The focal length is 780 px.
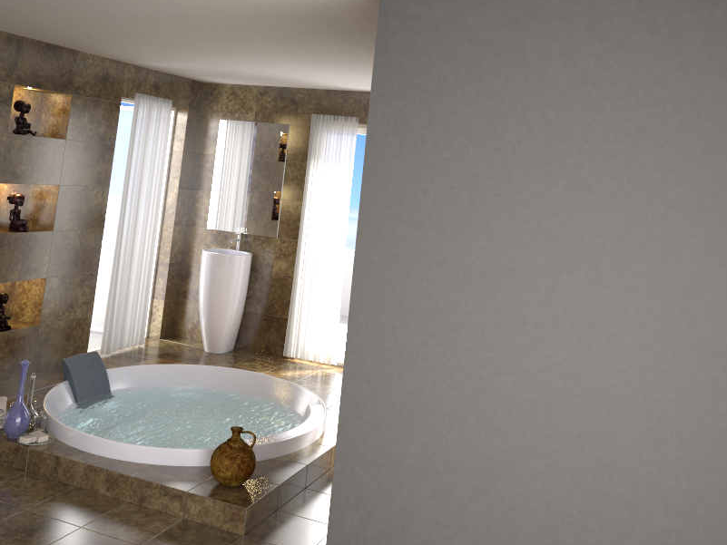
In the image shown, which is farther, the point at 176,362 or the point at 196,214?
the point at 196,214

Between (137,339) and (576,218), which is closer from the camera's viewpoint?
(576,218)

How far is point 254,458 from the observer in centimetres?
434

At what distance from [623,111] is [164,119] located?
534 centimetres

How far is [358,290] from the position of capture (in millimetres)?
3132

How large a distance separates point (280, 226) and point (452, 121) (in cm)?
471

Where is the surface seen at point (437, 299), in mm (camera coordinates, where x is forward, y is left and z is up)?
(3019, -274, -95)

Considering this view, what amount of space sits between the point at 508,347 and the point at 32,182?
14.2 ft

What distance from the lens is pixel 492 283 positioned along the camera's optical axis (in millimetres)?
2938

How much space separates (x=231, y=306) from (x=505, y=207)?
4835mm

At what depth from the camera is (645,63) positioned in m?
2.66

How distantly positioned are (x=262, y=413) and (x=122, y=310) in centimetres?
213

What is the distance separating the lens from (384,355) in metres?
3.11

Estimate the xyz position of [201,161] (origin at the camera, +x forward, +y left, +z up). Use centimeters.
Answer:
(779, 162, 108)

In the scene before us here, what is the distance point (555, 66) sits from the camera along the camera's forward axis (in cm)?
278

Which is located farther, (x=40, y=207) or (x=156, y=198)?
(x=156, y=198)

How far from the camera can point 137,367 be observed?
19.8 feet

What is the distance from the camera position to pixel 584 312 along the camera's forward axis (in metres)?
2.83

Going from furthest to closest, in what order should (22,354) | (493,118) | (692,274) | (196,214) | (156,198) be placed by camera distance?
(196,214)
(156,198)
(22,354)
(493,118)
(692,274)

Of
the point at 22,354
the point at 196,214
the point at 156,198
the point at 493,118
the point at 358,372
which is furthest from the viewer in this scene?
the point at 196,214

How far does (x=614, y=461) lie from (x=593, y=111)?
118cm

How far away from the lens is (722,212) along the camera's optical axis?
263 cm

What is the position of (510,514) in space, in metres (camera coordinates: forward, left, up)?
(2.99, -0.51, -0.81)
